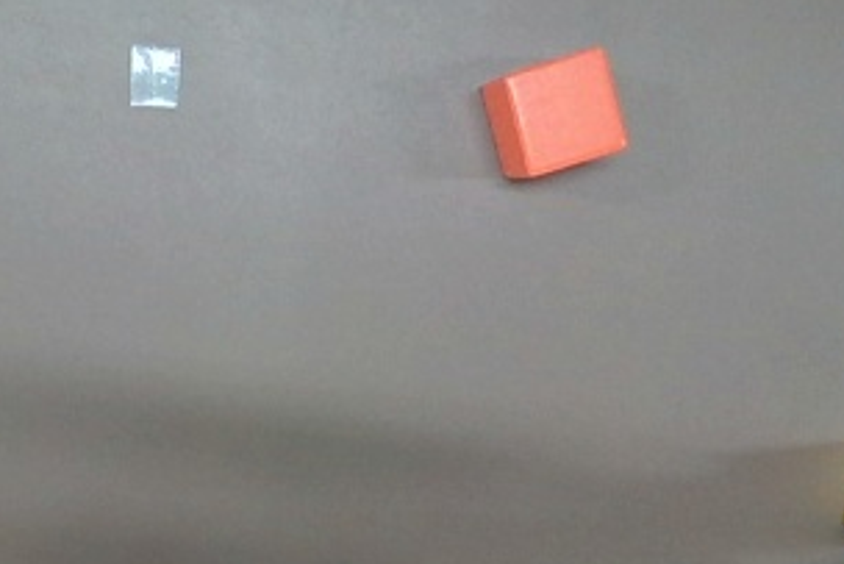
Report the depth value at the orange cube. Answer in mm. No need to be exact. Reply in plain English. The distance between the lens and the orange cube is 508 millimetres.
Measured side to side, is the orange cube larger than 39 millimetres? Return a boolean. true
